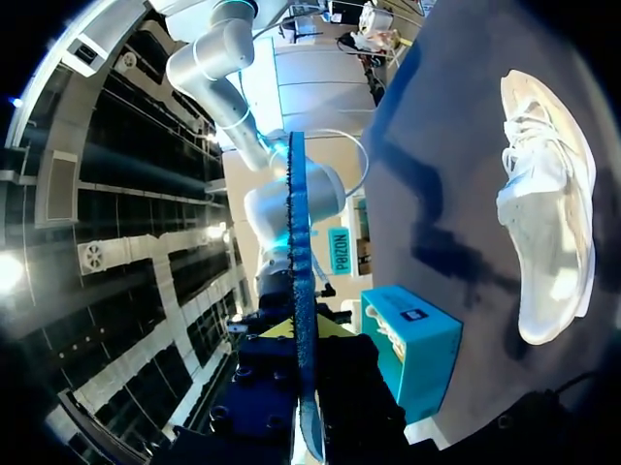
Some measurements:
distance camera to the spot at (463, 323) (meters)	0.30
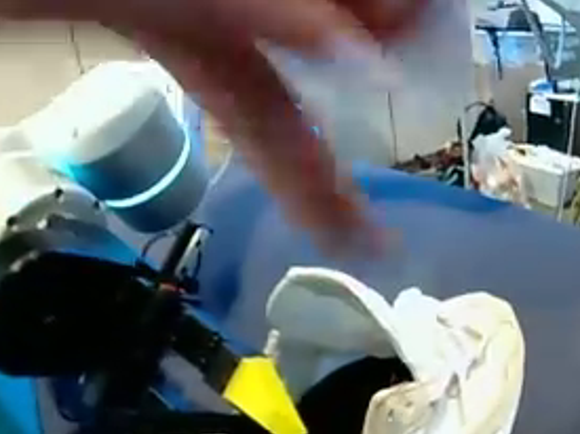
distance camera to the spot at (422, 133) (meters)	2.84
